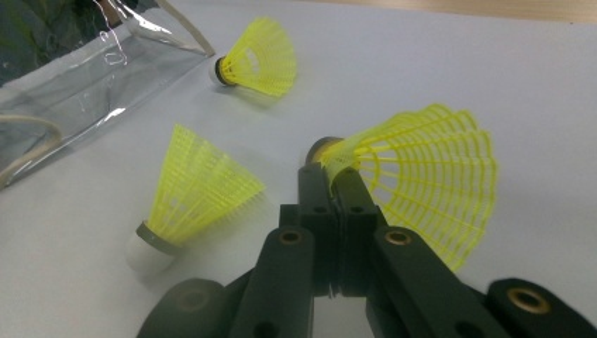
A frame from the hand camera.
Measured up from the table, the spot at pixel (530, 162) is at 0 mm.
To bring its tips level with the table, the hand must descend 61 mm.
